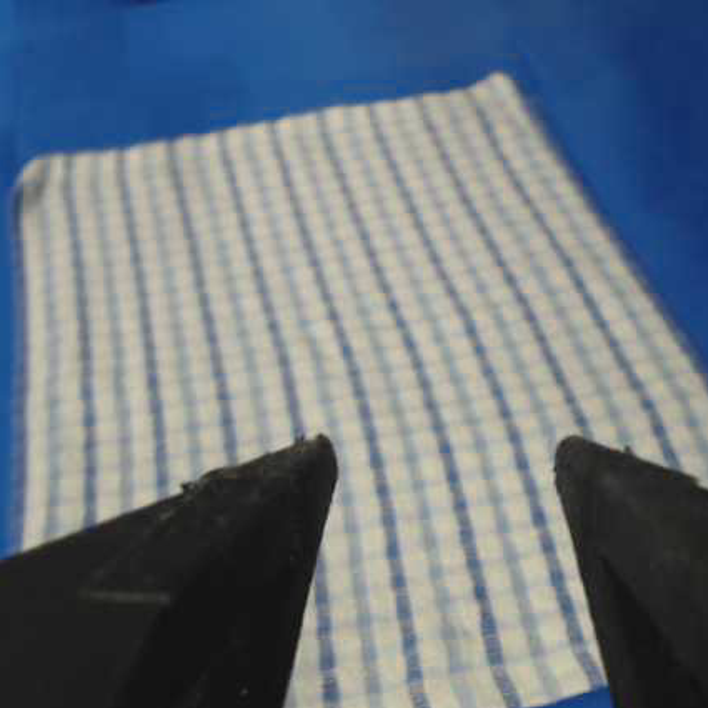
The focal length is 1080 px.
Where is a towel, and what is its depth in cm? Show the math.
Location: (334, 332)
Edge pixels: (24, 486), (696, 365)
Size in the image = √((696 − 24)² + (486 − 365)²) = 683 px
True size ≈ 27.1 cm
Distance = focal length × true size ÷ size in the image = 1080 × 27.1 ÷ 683 = 42.9 cm
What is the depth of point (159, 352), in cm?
46.6
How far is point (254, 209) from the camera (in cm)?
53.4
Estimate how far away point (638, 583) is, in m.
0.113
